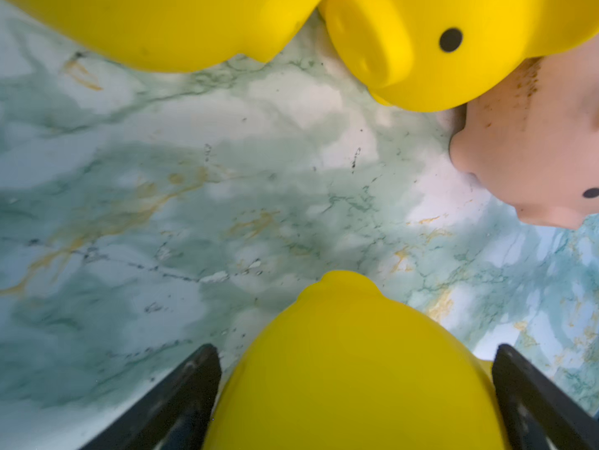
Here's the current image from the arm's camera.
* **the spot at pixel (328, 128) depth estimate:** 5.5 inches
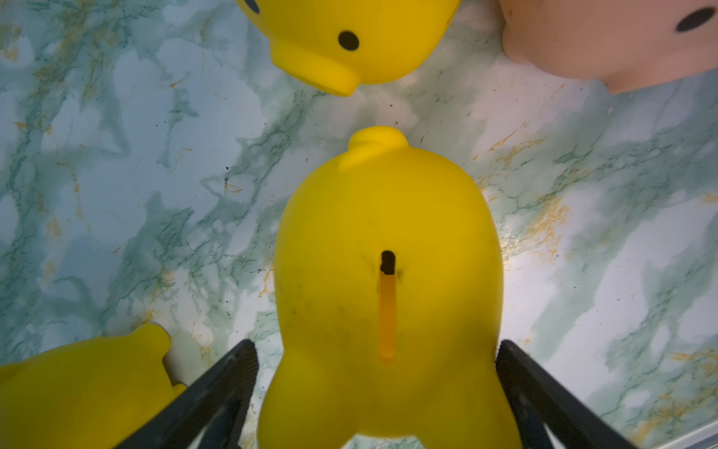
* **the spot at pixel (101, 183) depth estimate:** 7.1 inches
